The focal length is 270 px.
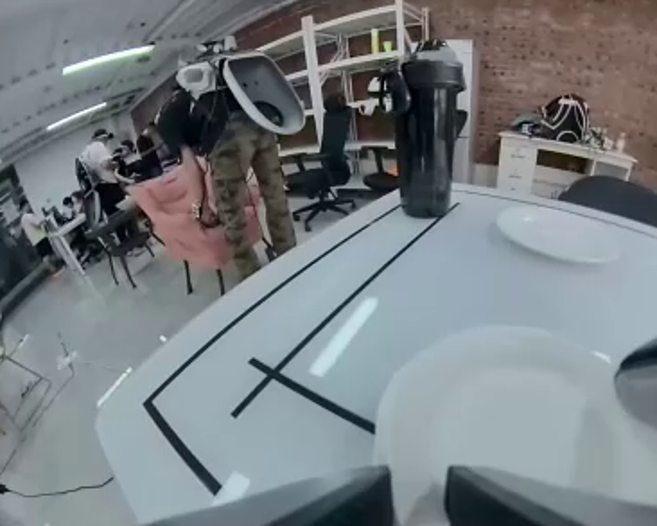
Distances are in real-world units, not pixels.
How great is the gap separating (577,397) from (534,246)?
204mm

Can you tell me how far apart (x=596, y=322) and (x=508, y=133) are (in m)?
2.580

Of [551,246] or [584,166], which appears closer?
[551,246]

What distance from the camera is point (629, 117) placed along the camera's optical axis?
1.498 meters

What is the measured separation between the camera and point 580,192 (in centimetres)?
56.4

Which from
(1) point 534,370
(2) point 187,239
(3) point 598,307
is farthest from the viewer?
(2) point 187,239

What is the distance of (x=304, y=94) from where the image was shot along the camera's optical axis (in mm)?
3342

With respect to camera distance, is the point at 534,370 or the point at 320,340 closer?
the point at 534,370

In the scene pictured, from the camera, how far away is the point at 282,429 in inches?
5.58

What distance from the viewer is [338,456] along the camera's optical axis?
0.119 meters

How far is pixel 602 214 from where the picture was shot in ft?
0.987

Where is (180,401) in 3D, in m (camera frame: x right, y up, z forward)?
(-0.114, -0.092, 0.181)

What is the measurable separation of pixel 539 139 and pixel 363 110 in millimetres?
1607

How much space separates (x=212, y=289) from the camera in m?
2.105

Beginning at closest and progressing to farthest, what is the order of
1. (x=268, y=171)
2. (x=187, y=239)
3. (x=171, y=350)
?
1. (x=171, y=350)
2. (x=268, y=171)
3. (x=187, y=239)

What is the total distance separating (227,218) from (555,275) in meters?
1.529

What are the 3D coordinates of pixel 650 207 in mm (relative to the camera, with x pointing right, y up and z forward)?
(820, 227, 416)

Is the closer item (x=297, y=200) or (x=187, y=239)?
(x=187, y=239)

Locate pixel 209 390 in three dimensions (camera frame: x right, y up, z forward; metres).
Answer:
(-0.090, -0.085, 0.183)

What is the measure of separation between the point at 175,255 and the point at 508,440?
2.184 meters

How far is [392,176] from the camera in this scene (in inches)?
79.88

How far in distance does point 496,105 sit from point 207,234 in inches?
110.16

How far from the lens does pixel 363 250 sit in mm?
305
